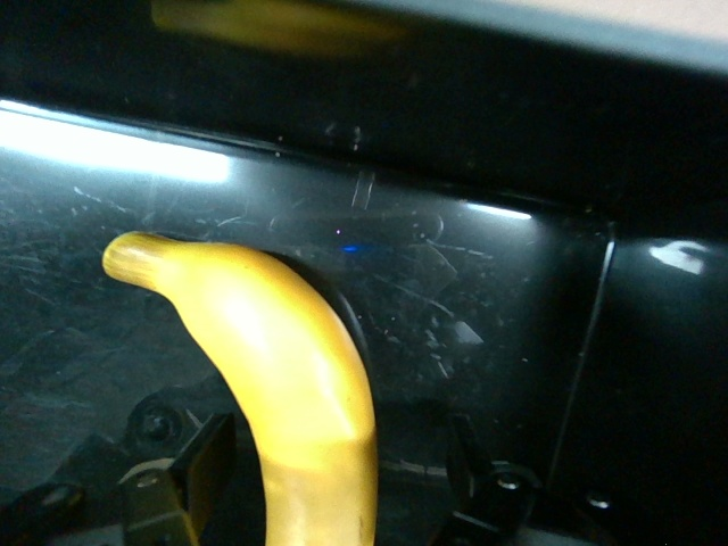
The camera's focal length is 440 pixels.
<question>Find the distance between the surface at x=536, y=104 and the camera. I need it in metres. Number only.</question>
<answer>0.076</answer>
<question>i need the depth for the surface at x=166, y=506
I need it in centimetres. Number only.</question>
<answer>9.6</answer>
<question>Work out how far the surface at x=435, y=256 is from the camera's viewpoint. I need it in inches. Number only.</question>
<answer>6.0</answer>
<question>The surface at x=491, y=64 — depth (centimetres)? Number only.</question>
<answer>6.5</answer>
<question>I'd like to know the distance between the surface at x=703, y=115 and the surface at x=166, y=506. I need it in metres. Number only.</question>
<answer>0.125</answer>
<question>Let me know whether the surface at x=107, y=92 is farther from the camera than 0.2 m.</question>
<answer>no</answer>
